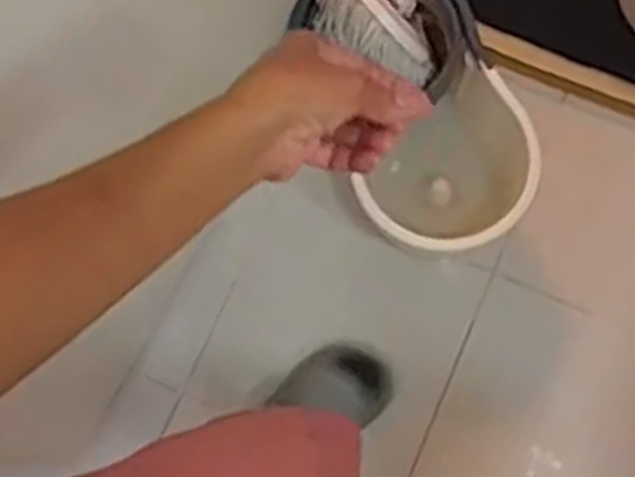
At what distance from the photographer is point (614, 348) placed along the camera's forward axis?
4.227 feet

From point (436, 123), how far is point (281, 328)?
33.2 centimetres

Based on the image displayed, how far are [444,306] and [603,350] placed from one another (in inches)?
8.33

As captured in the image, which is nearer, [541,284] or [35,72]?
[35,72]

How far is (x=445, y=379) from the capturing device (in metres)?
1.27

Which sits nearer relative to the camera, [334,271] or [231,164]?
[231,164]

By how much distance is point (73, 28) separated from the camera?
78.7 cm

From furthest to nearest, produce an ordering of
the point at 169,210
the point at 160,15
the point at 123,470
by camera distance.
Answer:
the point at 160,15
the point at 123,470
the point at 169,210

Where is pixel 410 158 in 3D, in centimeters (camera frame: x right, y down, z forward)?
(12.1, -10.4, 129.2)

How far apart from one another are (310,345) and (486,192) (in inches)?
11.85

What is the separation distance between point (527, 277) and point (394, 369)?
0.21m

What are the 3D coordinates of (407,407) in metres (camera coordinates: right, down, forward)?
(0.113, 0.210, 1.260)

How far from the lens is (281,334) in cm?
130.2

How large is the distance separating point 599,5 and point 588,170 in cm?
22.9

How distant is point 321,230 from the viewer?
4.319 ft

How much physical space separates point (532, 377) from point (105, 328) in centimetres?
53.9

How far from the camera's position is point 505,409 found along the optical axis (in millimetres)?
1265

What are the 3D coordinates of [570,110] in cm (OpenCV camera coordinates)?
(32.5, -16.5, 127.6)

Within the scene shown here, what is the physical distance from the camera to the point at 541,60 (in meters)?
1.29

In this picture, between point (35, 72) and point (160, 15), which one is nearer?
point (35, 72)

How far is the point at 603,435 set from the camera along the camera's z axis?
1288 mm

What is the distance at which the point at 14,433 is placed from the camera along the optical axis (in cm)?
117.9

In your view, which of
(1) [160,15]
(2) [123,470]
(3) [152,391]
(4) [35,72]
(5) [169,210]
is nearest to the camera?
(5) [169,210]
